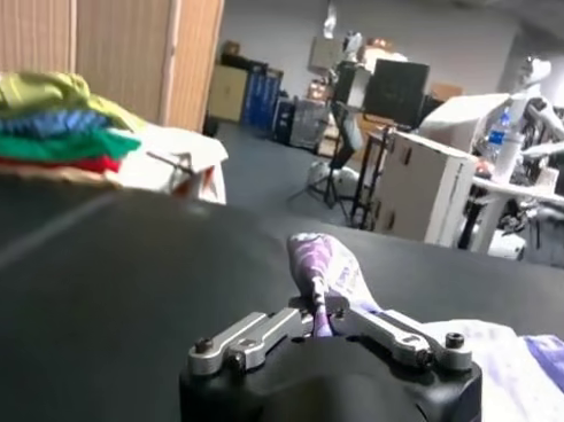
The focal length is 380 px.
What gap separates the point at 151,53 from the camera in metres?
1.987

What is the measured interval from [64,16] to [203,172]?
1347mm

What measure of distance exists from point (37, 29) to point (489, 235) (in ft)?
7.532

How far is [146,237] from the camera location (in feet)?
1.496

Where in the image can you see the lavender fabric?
[319,281]

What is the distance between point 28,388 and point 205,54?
237.5 centimetres

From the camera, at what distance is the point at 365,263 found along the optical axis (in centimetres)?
48.7

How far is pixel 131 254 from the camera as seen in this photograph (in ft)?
1.364

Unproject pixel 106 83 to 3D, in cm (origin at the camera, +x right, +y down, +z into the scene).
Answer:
(-94.2, -68.7, 207.6)

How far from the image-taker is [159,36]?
1944mm

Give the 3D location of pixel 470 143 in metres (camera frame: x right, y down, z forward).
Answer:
(1.205, -0.428, 2.340)

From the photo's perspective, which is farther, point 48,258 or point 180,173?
point 180,173

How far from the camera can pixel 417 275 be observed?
0.479 metres

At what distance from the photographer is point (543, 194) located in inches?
54.42

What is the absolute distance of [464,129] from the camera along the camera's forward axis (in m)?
2.427

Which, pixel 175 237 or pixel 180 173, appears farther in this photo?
pixel 180 173

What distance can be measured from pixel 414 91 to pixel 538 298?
1883 mm

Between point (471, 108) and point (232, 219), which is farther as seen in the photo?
point (471, 108)
